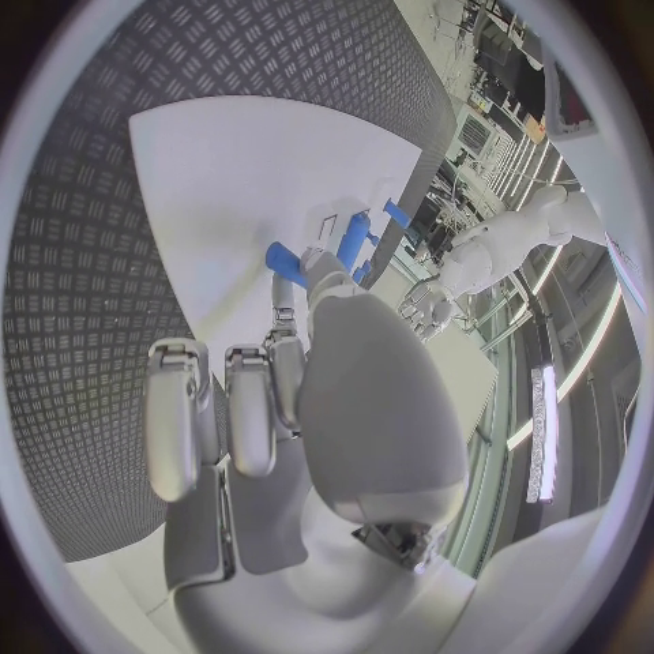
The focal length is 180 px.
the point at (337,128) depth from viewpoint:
10 centimetres
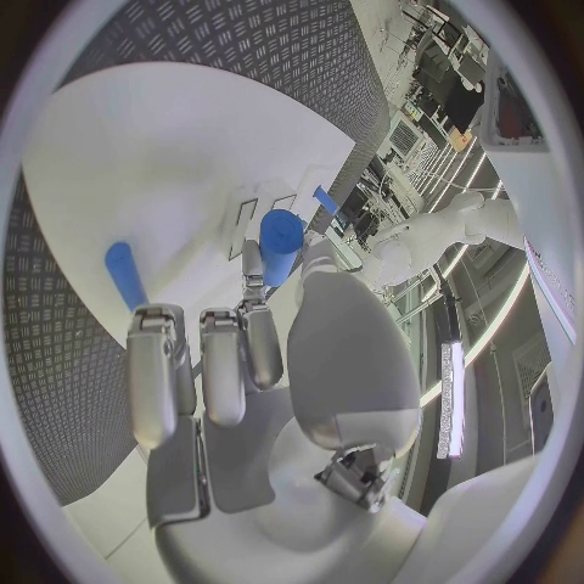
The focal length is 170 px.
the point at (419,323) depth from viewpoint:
206 centimetres
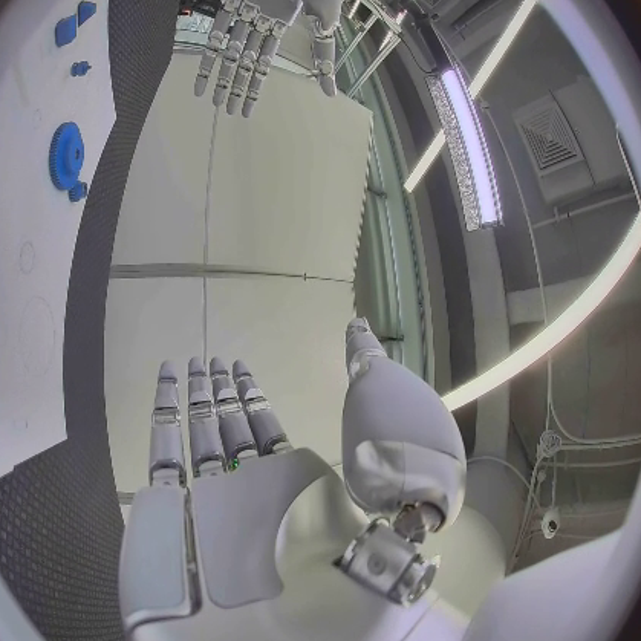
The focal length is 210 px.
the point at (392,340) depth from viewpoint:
215 centimetres
